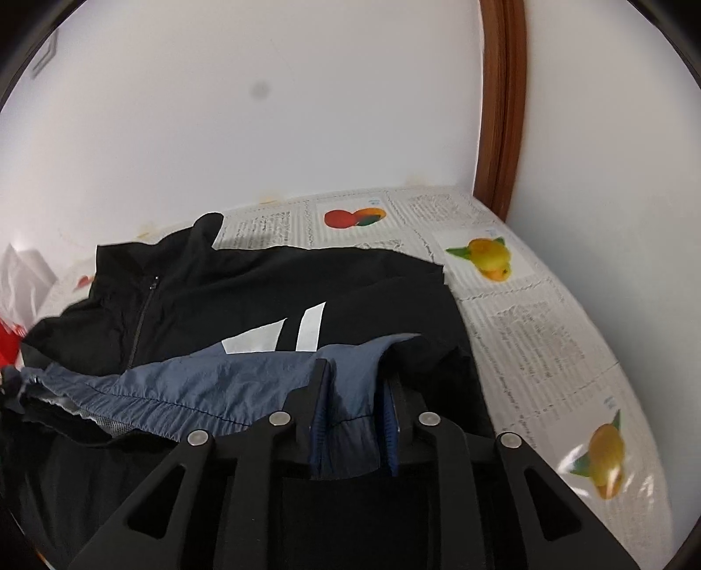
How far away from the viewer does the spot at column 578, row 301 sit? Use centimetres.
Approximately 28.7 cm.
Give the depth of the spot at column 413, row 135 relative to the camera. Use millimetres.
About 329 mm.
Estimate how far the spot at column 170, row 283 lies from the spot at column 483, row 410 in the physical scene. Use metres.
I'd say 0.313 m.
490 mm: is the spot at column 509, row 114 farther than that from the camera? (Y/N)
N
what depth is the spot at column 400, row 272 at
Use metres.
Roughly 0.241 m from the viewpoint.
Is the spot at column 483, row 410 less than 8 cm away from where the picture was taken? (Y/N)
N
